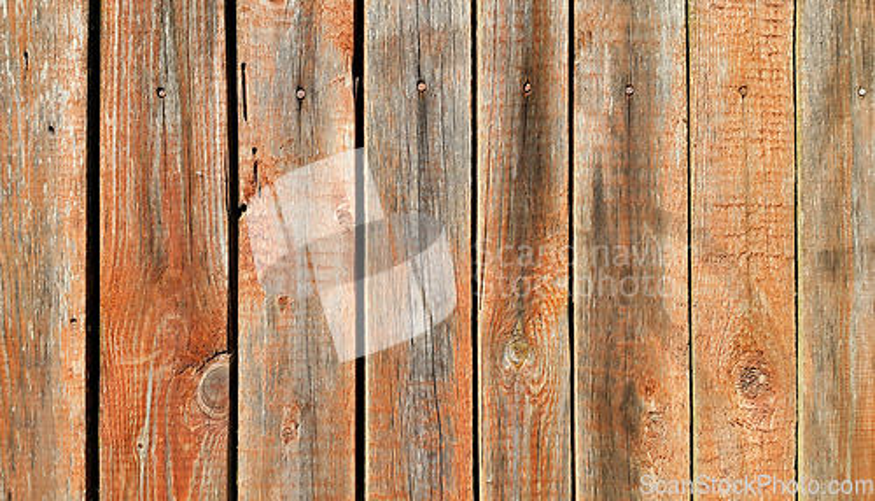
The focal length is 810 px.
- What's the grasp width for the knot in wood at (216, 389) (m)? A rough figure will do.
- The physical width of the knot in wood at (216, 389) comes out to 0.03 m.
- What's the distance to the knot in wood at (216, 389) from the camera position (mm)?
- The knot in wood at (216, 389) has a depth from the camera of 677 mm.
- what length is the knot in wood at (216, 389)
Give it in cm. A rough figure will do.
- The actual length of the knot in wood at (216, 389) is close to 5 cm.
